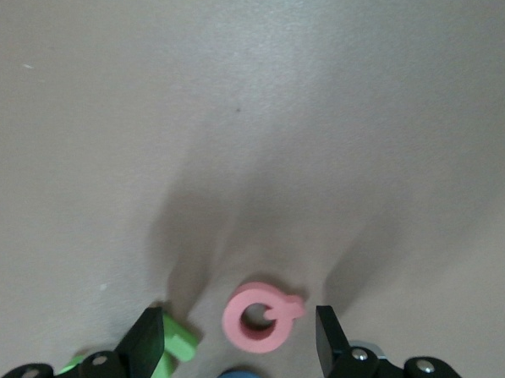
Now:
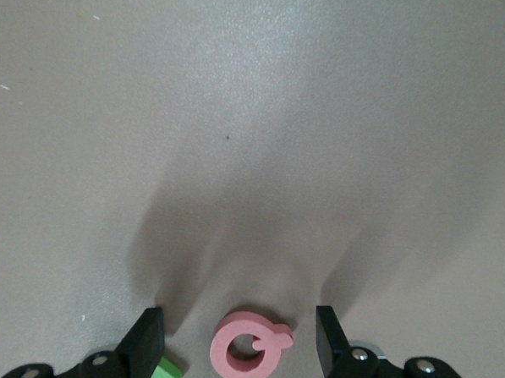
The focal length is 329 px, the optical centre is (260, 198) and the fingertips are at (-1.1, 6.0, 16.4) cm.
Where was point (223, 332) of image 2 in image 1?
[236, 301]
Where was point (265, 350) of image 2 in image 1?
[277, 319]
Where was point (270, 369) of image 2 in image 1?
[282, 338]
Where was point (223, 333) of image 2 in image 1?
[236, 302]
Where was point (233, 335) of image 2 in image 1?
[246, 304]
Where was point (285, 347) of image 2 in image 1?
[297, 316]
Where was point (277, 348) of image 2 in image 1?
[290, 318]
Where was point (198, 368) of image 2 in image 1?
[212, 336]
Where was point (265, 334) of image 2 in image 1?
[277, 304]
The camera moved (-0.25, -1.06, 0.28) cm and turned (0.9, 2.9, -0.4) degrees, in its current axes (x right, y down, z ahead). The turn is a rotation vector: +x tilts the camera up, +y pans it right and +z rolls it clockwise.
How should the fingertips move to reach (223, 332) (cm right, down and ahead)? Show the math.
Match in image 1: (236, 301)
Lens distortion: small
Without the rotation = (236, 301) rotated by (-0.9, -2.9, 0.4) degrees = (218, 307)
Shift in y = 307 − 332 = -25 px
Pixels from centre = 307 − 198 = 109 px
Depth = (focal length × move down − pixels from centre × move ahead) ÷ shift = (329 × (-1.06) − 109 × 0.28) ÷ (-25) = (-348.74 − 30.52) ÷ (-25) = -379.26 ÷ (-25) = 15.2 cm
Right of the camera = (x − centre x) × depth ÷ focal length = (223 − 260) × 15.2 ÷ 329 = -1.7 cm
Down from the camera = (y − centre y) × depth ÷ focal length = (332 − 198) × 15.2 ÷ 329 = 6.2 cm
Offset = (right, down, depth) − fingertips = (-1.7, 6.2, 15.2) − (-1.1, 6.0, 16.4) = (-0.6, 0.2, -1.2) cm
Would closing now pinch that exact spot? yes
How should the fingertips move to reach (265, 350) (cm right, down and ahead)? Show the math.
Match in image 1: (277, 319)
Lens distortion: small
Without the rotation = (277, 319) rotated by (-0.9, -2.9, 0.4) degrees = (260, 325)
Shift in y = 325 − 350 = -25 px
Pixels from centre = 325 − 198 = 127 px
Depth = (focal length × move down − pixels from centre × move ahead) ÷ shift = (329 × (-1.06) − 127 × 0.28) ÷ (-25) = (-348.74 − 35.56) ÷ (-25) = -384.3 ÷ (-25) = 15.4 cm
Right of the camera = (x − centre x) × depth ÷ focal length = (265 − 260) × 15.4 ÷ 329 = 0.2 cm
Down from the camera = (y − centre y) × depth ÷ focal length = (350 − 198) × 15.4 ÷ 329 = 7.1 cm
Offset = (right, down, depth) − fingertips = (0.2, 7.1, 15.4) − (-1.1, 6.0, 16.4) = (1.3, 1.1, -1.0) cm
Would closing now pinch that exact spot? maybe
